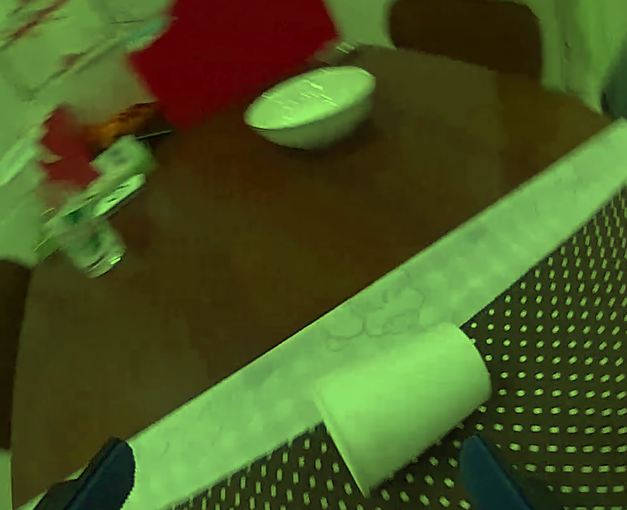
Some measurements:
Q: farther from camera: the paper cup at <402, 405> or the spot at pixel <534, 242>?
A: the spot at pixel <534, 242>
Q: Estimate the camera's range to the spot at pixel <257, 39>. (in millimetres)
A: ~707 millimetres
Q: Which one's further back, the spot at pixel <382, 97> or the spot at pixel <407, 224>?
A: the spot at pixel <382, 97>
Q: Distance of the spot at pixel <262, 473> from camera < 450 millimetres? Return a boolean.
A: true
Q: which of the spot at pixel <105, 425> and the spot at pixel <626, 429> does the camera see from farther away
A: the spot at pixel <105, 425>
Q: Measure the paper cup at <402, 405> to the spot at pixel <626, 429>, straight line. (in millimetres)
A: ~148 millimetres
